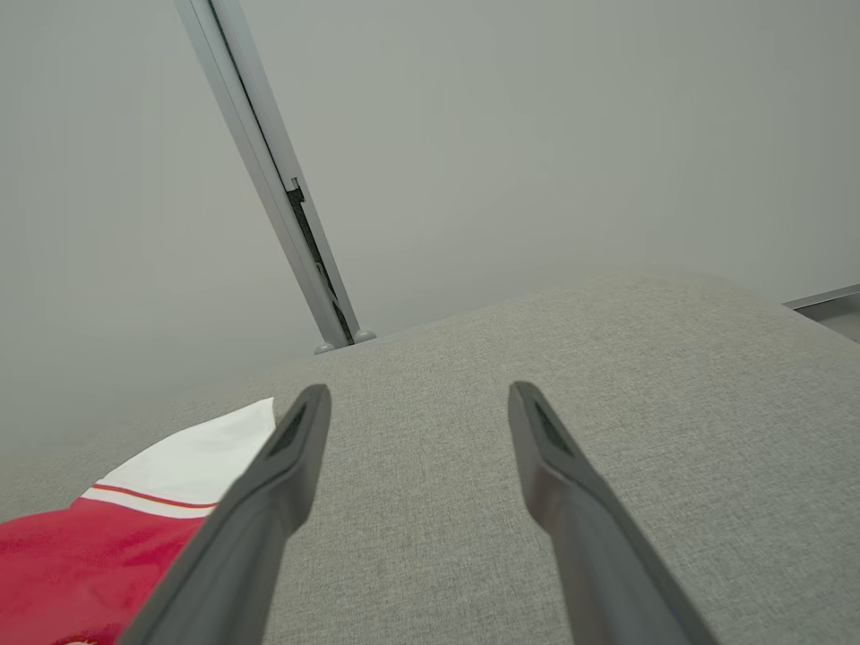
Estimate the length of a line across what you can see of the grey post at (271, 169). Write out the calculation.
True size ~ 6.8 cm
Endpoints: (252, 178), (296, 160)
Apparent size = sqrt((296 - 252)**2 + (178 - 160)**2) = 48 px
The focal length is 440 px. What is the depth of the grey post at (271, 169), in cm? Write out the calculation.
Depth = focal length * true size / apparent size = 440 * 6.8 / 48 = 62.3 cm
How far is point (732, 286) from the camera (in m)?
0.392
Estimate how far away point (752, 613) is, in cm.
16.9
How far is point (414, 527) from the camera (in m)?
0.236
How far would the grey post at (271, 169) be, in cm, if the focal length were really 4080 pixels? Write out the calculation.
Depth = focal length * true size / apparent size = 4080 * 6.8 / 48 = 578.0 cm
